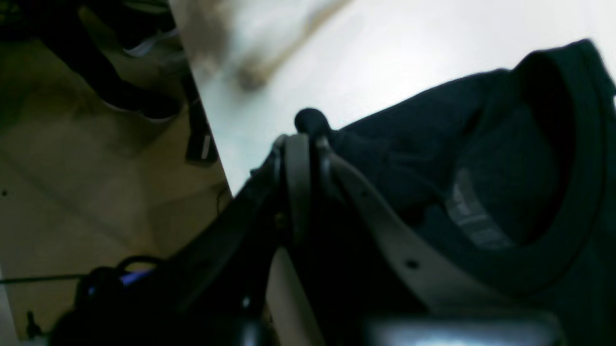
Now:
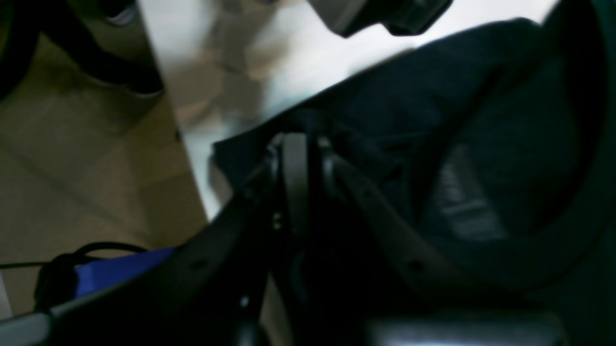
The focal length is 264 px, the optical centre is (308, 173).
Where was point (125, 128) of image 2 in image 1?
[137, 150]
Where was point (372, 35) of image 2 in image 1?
[384, 80]
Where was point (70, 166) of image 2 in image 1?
[81, 186]
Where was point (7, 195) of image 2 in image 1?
[18, 214]
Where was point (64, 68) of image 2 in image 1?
[81, 93]
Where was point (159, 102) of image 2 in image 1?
[172, 125]
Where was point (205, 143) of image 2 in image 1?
[244, 167]
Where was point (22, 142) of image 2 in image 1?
[36, 162]
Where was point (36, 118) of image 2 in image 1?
[52, 140]
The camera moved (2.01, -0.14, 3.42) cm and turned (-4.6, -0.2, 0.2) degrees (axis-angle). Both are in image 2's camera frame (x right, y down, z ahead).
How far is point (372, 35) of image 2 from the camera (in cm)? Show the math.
In image 1: (384, 80)
Lens distortion: small
Corrected for the turn = (384, 80) rotated by (4.6, 0.2, -0.2) degrees = (387, 55)
Shift in y = 55 − 35 = 20 px
Pixels from centre = 55 − 173 = -118 px
Depth = (focal length × move down − pixels from centre × move ahead) / shift = (264 × (-0.14) − (-118) × 3.42) / 20 = (-36.96 − (-403.56)) / 20 = 366.6 / 20 = 18.3 cm
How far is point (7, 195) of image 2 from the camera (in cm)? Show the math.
In image 1: (18, 214)
Lens distortion: too large to triangulate
Depth ≈ 96.5 cm
